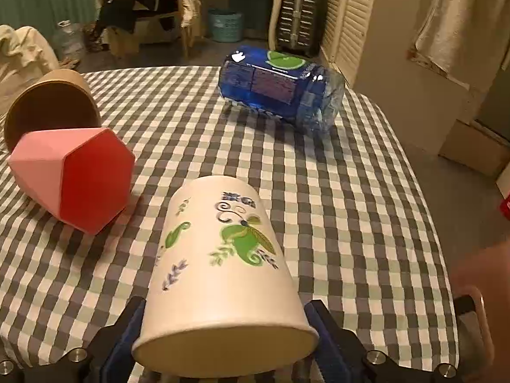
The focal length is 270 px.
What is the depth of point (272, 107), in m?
0.222
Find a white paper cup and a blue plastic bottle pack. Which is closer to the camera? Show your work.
White paper cup: pixel (223, 309), depth ≈ 7.5 cm
Blue plastic bottle pack: pixel (294, 88), depth ≈ 20.0 cm
Compare the depths: 7.5 < 20.0
Closer: white paper cup
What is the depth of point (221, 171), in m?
0.210
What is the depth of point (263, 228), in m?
0.113
